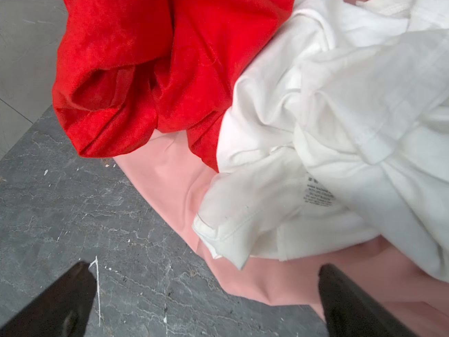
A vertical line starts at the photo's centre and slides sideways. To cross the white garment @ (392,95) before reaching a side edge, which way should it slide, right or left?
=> right
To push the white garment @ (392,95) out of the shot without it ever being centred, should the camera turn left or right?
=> left
